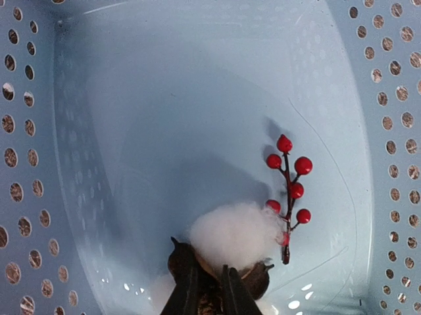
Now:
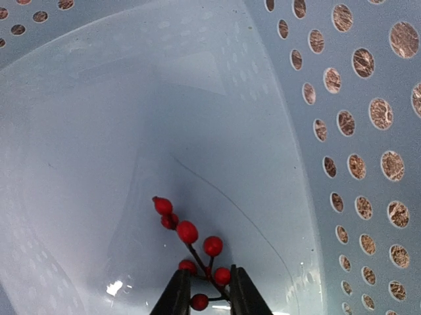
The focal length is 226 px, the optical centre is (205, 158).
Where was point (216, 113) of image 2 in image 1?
[315, 78]
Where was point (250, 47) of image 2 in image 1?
[332, 39]
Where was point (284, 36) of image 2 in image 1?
[361, 36]
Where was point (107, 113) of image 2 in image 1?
[237, 61]
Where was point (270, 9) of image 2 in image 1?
[353, 17]
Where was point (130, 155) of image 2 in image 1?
[256, 96]
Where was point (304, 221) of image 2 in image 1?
[364, 166]
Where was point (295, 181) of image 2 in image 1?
[359, 135]
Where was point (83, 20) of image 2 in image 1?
out of view
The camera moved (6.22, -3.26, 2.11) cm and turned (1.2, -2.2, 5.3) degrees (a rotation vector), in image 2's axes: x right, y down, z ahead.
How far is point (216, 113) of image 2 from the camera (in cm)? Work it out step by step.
In image 1: (315, 78)
Lens distortion: too large to triangulate
Depth by eye ≈ 9.8 cm
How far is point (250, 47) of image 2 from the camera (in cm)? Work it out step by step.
In image 1: (332, 39)
Lens distortion: too large to triangulate
Depth by eye ≈ 9.9 cm
